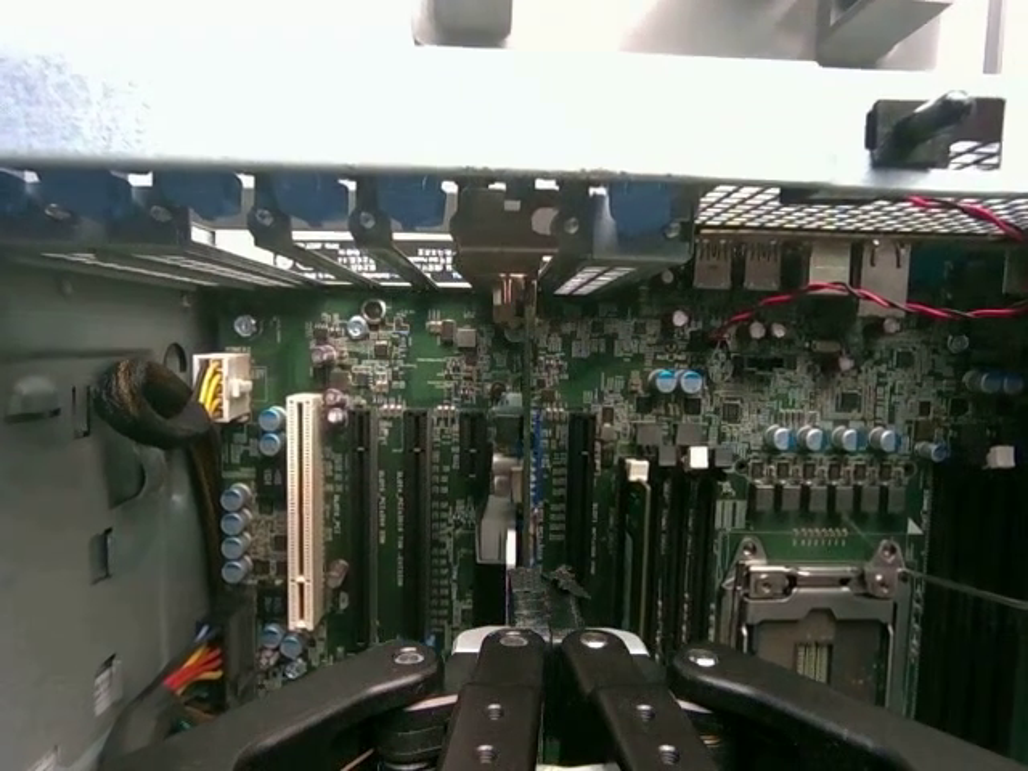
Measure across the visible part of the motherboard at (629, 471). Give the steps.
True size ≈ 27.5 cm
Endpoints: (224, 461), (937, 479)
Size in the image = √((937 - 224)² + (479 - 461)²) = 713 px
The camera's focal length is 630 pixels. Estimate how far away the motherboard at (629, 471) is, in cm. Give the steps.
Depth = focal length × true size / size in the image = 630 × 27.5 / 713 = 24.3 cm
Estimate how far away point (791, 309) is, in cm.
23.7
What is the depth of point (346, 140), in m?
0.085
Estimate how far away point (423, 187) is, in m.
0.114
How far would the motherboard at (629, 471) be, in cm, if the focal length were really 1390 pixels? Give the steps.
Depth = focal length × true size / size in the image = 1390 × 27.5 / 713 = 53.6 cm
